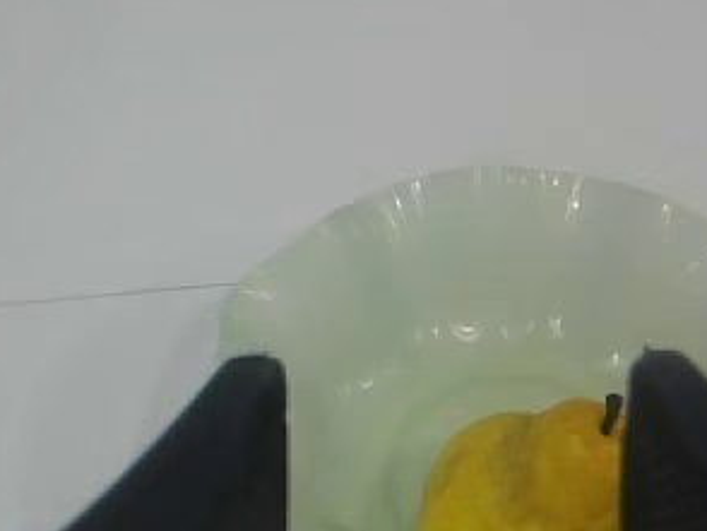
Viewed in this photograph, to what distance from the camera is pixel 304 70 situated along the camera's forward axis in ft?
1.992

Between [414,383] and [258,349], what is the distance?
6.7 centimetres

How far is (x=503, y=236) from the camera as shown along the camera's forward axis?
18.05 inches

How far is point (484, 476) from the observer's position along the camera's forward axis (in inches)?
13.97

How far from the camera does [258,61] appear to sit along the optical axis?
61.6 cm

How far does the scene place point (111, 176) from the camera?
55.6cm

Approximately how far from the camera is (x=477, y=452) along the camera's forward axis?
363 mm

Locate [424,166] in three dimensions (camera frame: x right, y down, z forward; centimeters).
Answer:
(3.3, -4.6, 55.1)

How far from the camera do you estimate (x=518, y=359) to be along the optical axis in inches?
18.12

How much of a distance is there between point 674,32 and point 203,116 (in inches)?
9.97

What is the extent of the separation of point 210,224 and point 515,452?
22.4 cm

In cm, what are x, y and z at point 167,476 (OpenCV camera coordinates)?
(-1.4, 1.6, 9.5)

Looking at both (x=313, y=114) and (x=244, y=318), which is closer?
(x=244, y=318)

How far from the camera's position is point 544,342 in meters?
0.461

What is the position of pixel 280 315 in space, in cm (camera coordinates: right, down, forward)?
(-2.6, 1.8, 43.1)

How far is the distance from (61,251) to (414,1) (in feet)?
0.808

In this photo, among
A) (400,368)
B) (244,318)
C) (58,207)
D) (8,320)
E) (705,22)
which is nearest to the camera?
(244,318)

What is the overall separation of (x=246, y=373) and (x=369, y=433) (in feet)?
1.086

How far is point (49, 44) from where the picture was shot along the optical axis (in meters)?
0.636

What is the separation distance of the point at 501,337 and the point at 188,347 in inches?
4.86

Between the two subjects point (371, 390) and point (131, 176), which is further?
point (131, 176)

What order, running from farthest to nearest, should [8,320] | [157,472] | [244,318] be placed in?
[8,320], [244,318], [157,472]

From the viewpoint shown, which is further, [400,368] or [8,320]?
[8,320]
